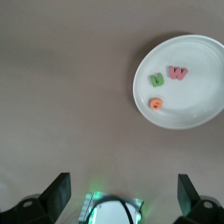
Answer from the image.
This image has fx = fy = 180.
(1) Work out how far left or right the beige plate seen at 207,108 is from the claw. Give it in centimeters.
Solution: right: 16.4
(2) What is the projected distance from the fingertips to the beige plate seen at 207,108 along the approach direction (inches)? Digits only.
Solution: 9.3
